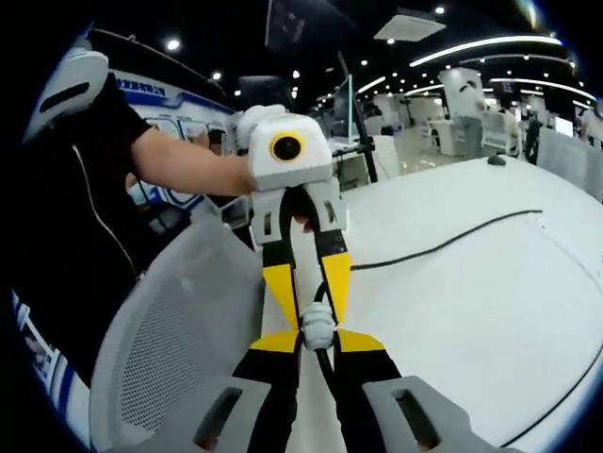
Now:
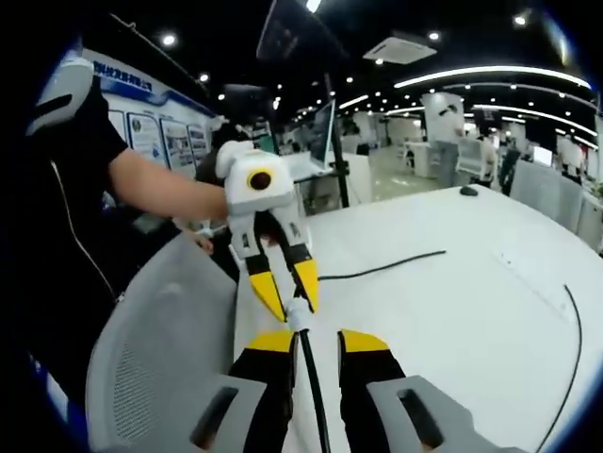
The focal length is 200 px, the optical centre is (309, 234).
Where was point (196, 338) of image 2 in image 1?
[220, 320]
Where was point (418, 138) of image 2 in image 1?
[441, 116]
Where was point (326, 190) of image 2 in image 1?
[353, 174]
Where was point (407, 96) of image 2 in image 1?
[424, 75]
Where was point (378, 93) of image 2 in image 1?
[395, 74]
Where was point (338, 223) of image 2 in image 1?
[369, 199]
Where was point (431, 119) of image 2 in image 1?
[452, 96]
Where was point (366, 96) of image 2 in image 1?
[384, 78]
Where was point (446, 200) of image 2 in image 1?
[476, 171]
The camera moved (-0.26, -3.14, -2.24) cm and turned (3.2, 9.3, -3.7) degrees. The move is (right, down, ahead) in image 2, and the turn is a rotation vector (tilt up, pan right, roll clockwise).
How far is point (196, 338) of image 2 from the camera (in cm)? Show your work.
In image 1: (220, 320)
Lens distortion: too large to triangulate
Depth: about 23.8 cm
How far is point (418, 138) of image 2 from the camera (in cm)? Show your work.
In image 1: (441, 116)
Lens distortion: too large to triangulate
Depth: about 461.7 cm
